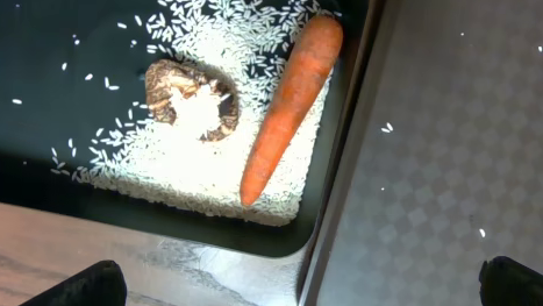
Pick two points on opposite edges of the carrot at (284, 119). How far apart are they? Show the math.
Real size ≈ 13.2 cm
Edges: (247, 205), (330, 18)
Apparent size = √((330 - 247)² + (205 - 18)²) = 205 px
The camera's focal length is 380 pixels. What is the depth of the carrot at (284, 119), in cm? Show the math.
Depth = focal length · real size / apparent size = 380 · 13.2 / 205 = 24.5 cm
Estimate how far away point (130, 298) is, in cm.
27.3
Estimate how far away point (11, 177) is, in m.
0.25
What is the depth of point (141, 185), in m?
0.26
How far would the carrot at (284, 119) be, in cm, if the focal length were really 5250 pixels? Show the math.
Depth = focal length · real size / apparent size = 5250 · 13.2 / 205 = 338.0 cm
